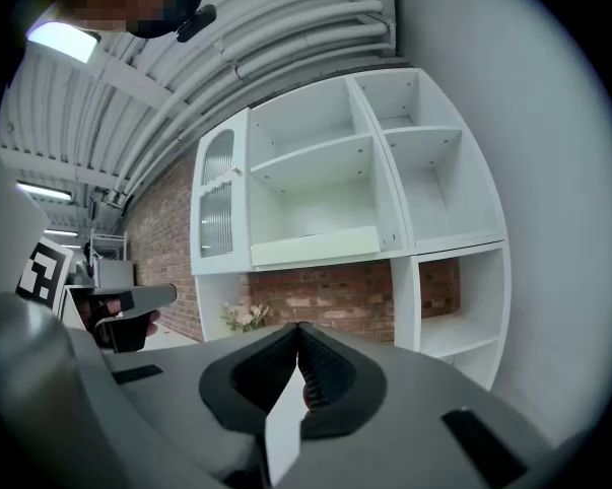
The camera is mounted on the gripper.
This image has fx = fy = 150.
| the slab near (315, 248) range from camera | 34.6 cm. |
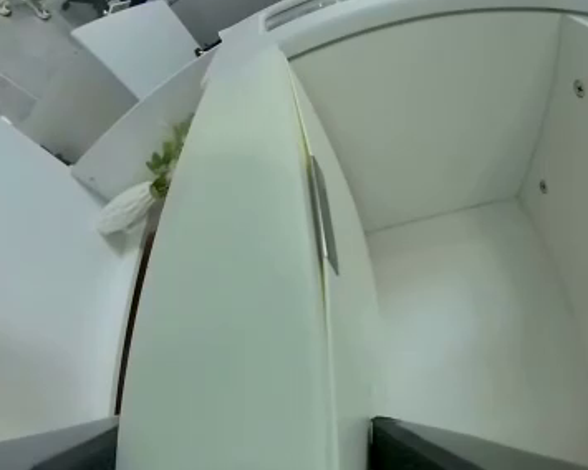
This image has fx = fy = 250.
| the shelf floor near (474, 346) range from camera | 23.2 cm. |
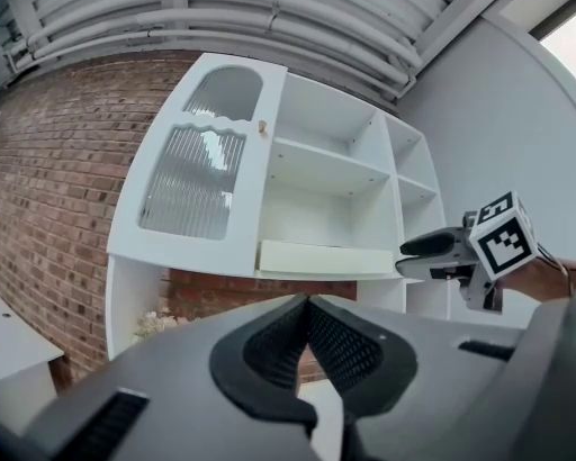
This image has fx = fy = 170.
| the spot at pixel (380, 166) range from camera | 52.6 cm. |
